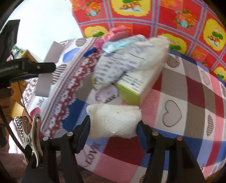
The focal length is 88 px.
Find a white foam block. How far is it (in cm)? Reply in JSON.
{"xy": [114, 121], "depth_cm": 10.6}
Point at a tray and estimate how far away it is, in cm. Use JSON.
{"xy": [43, 85], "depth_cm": 11.9}
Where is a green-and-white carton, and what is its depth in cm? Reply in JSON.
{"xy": [140, 81], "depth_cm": 12.8}
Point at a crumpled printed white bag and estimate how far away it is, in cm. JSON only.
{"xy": [124, 63], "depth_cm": 12.4}
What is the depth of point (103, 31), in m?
0.275
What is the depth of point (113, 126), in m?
0.105
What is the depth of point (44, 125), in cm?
17.5
